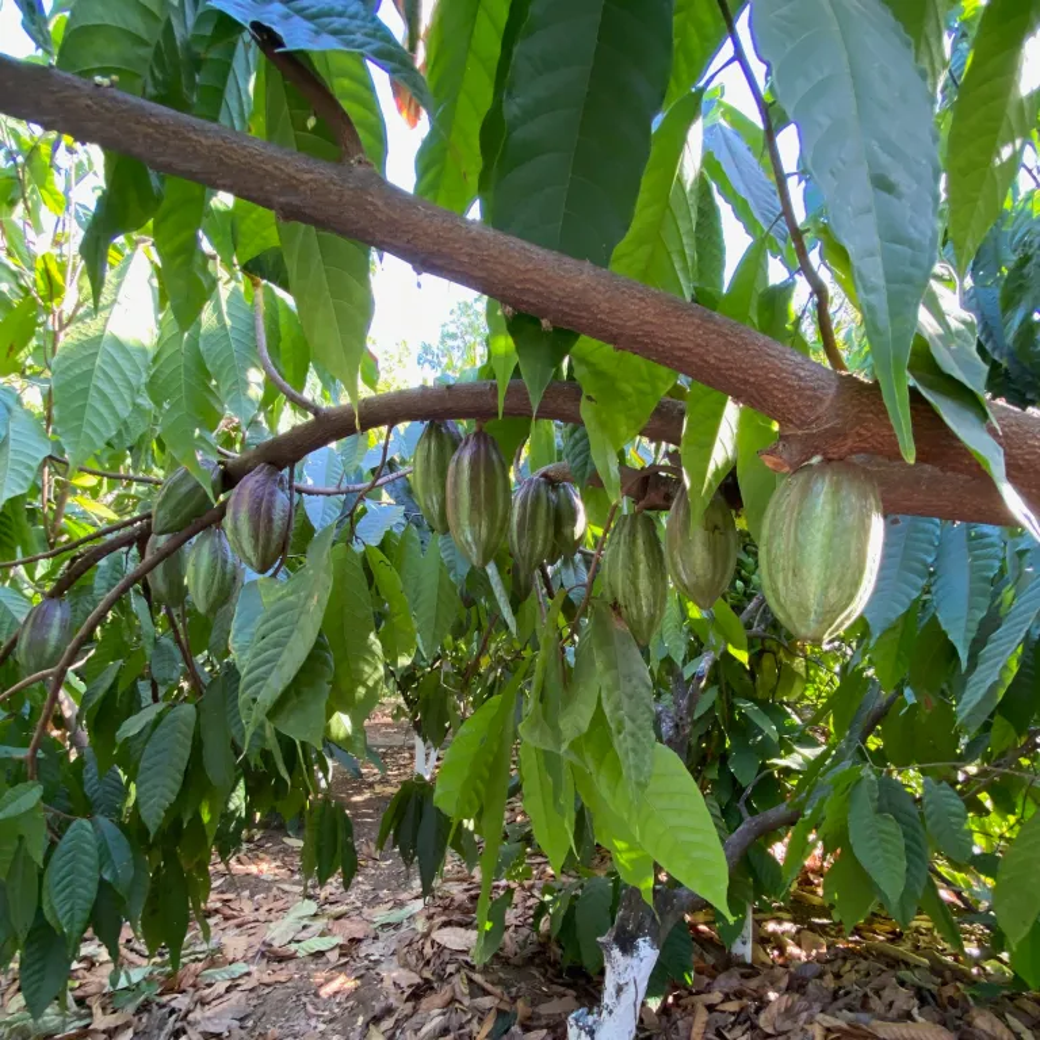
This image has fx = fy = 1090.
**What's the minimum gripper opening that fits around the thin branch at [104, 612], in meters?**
0.02 m, roughly.

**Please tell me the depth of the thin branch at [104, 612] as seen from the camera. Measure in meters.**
About 1.44 m from the camera.

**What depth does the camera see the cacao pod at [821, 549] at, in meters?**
Depth: 0.91 m.

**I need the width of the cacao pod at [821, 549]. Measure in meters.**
Close to 0.10 m.

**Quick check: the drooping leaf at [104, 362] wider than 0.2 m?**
No.

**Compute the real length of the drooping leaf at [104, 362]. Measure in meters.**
Estimated 0.26 m.

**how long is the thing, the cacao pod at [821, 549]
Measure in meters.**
0.15 m end to end.

